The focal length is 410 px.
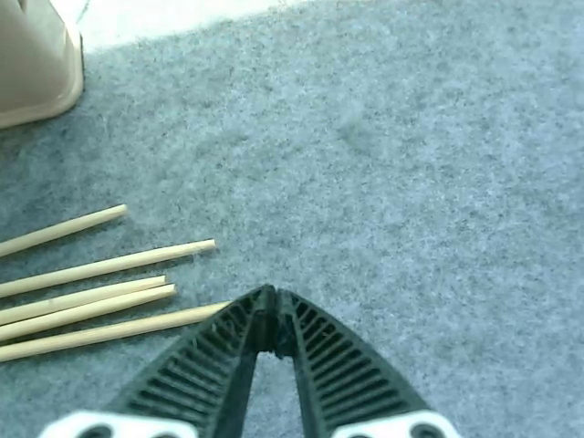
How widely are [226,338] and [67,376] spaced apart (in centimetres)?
9.6

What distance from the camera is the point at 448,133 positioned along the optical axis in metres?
0.197

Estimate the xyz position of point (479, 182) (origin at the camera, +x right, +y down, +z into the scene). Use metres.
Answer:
(0.079, -0.017, 0.185)

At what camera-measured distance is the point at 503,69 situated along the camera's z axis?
0.212m

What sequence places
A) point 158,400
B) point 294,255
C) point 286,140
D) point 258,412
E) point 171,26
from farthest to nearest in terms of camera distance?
point 171,26 → point 286,140 → point 294,255 → point 258,412 → point 158,400

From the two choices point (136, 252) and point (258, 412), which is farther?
point (136, 252)

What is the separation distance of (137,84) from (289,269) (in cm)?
13.2

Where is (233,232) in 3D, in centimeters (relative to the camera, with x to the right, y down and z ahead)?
(-3.0, 0.6, 18.0)

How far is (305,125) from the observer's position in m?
0.203

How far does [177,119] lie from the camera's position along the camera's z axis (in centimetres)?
20.7

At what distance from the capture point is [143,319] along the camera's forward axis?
0.161m

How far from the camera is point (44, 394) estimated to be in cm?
15.6

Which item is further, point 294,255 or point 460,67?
point 460,67

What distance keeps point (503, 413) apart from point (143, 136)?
0.638ft

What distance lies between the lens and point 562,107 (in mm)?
200

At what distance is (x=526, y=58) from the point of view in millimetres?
214

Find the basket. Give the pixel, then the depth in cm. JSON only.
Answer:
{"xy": [36, 64], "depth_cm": 19.1}

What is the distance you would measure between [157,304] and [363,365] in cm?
10.6
